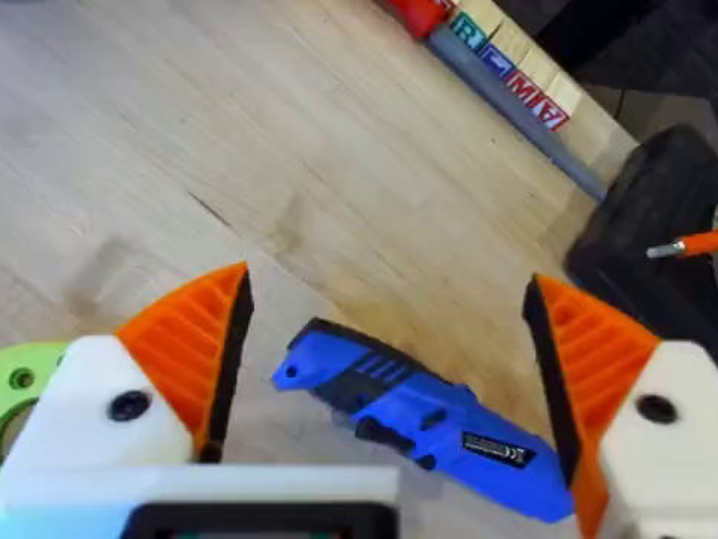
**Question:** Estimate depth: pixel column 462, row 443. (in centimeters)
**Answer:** Looks like 30.1cm.

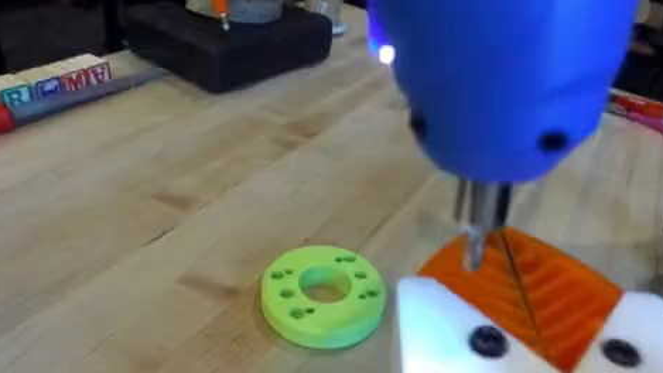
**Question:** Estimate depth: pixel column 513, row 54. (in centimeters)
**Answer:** Looks like 9.0cm.

